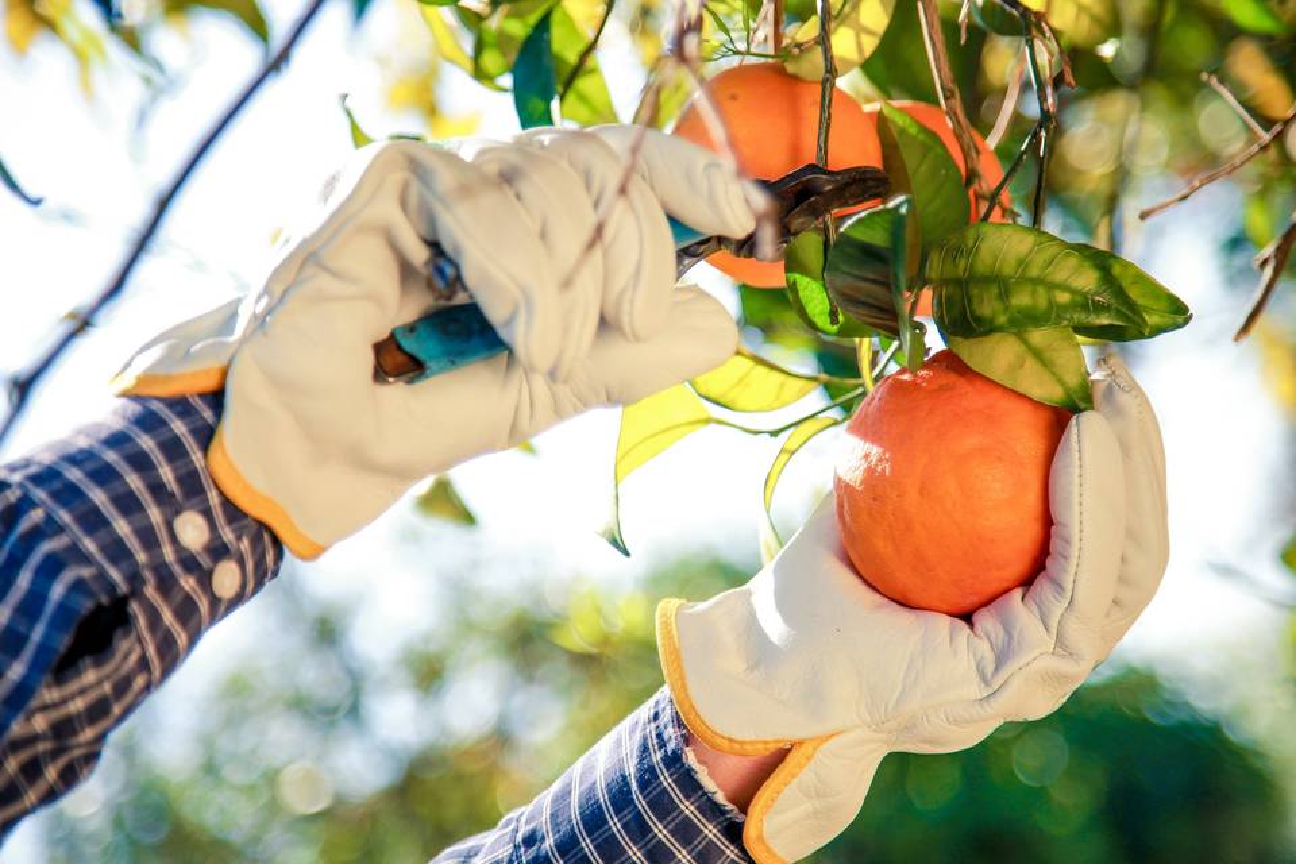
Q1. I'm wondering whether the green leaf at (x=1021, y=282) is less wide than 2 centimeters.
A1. No.

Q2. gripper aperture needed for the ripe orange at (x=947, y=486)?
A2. About 7.4 centimeters.

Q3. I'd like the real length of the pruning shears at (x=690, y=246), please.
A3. About 17.5 centimeters.

